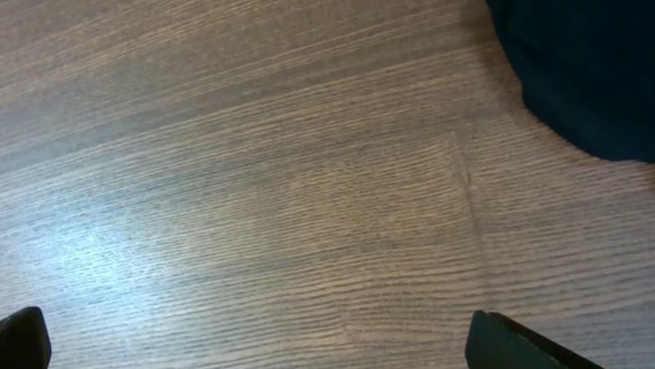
<question>How far do you have to raise or lower the gripper, in its own frame, to point straight at the black garment located at column 597, row 11?
Options: 5.5 cm down | 5.5 cm up</question>
<answer>5.5 cm up</answer>
<question>Is the black garment located at column 597, row 11 right of the gripper or left of it?
Options: right | left</question>
<answer>right</answer>
<question>If we only count the gripper's forward direction, how far is the black garment located at column 597, row 11 from the fingertips?
Options: 30.8 cm | 145.1 cm | 14.2 cm | 66.9 cm</question>
<answer>14.2 cm</answer>
